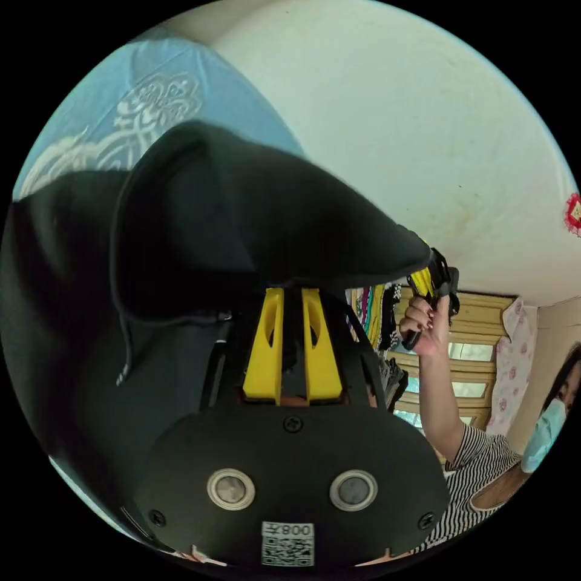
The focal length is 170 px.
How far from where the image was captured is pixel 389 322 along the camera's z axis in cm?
78.2
